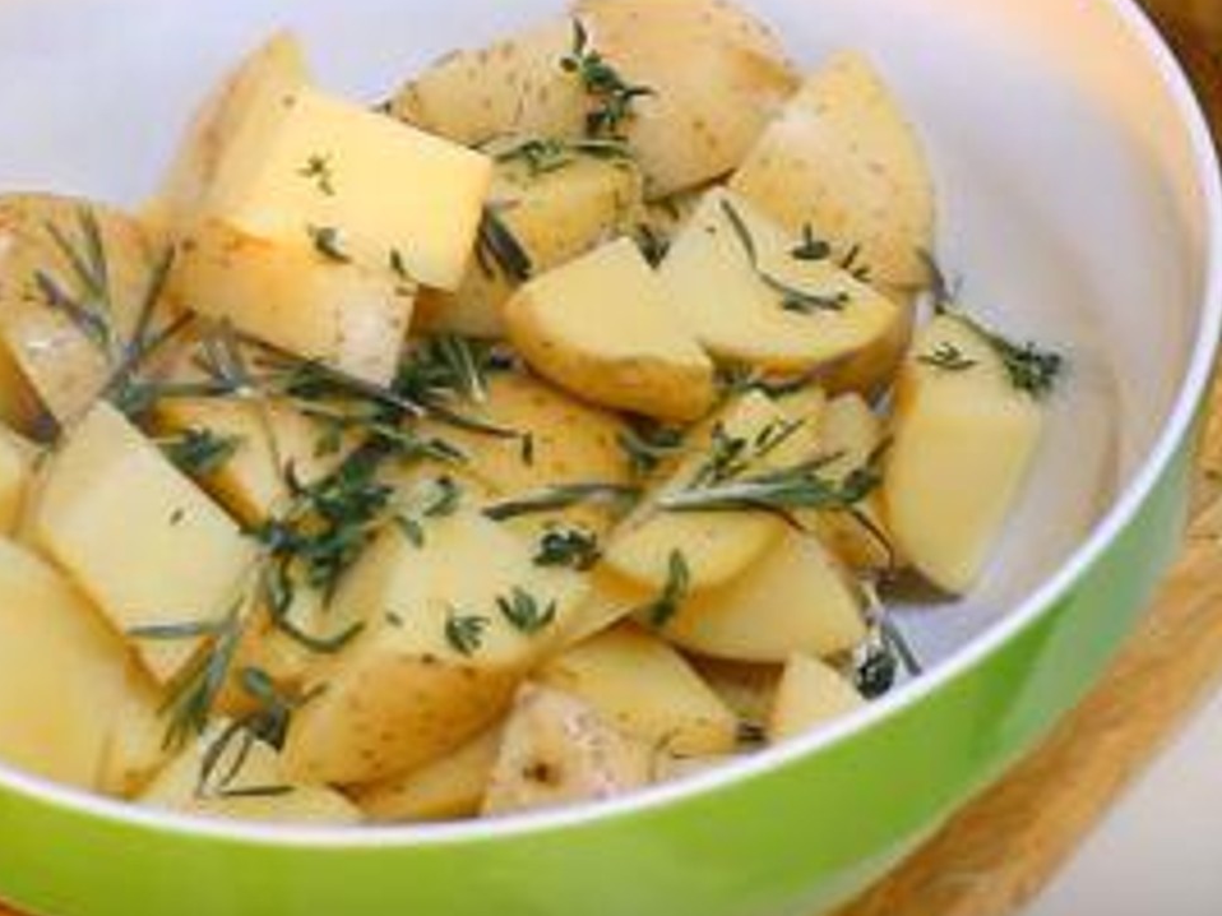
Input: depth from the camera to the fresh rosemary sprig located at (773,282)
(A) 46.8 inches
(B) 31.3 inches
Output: B
